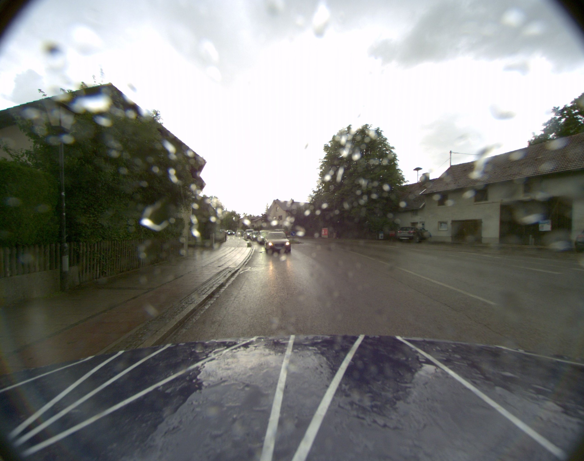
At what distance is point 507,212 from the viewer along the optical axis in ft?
55.6

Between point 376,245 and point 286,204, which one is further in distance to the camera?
point 286,204

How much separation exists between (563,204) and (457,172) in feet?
32.6

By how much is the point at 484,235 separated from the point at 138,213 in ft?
82.6

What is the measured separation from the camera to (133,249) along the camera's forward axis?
690 centimetres

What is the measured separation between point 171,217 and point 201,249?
23.3ft

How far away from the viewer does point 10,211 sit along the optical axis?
3671 millimetres

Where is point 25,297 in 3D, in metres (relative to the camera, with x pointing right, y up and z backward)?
(-5.18, -1.26, -3.96)

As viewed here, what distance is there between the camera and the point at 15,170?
4.69 metres

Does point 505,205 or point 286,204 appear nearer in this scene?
point 505,205

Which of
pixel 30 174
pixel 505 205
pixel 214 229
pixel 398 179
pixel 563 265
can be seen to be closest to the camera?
pixel 30 174

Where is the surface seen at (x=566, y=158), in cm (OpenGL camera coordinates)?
(2010, 549, -1510)

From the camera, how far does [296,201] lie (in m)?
65.5

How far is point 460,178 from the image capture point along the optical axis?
21244 mm

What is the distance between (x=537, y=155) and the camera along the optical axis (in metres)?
17.4

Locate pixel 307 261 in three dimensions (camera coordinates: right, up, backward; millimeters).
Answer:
(722, -1481, -10513)

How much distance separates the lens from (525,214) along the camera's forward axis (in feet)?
52.5

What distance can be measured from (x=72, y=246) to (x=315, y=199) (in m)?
23.8

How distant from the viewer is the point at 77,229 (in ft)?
16.7

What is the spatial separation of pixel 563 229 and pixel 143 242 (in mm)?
25362

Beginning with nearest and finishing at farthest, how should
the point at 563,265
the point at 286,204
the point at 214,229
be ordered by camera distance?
the point at 563,265
the point at 214,229
the point at 286,204

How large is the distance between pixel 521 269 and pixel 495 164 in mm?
18756

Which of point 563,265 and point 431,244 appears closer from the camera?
point 563,265
